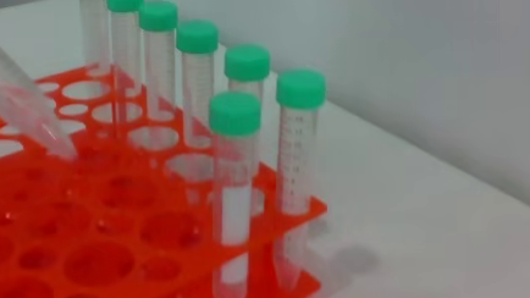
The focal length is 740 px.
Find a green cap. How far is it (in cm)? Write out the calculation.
Pixel: (236, 111)
Edge pixels: (209, 114), (260, 114)
Size in the image = 260 − 209 = 51 px
Actual size ≈ 2.0 cm
Distance = focal length × actual size ÷ size in the image = 740 × 2.0 ÷ 51 = 29.0 cm
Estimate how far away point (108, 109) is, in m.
0.444
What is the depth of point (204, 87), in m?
0.378
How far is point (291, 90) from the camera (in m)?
0.311
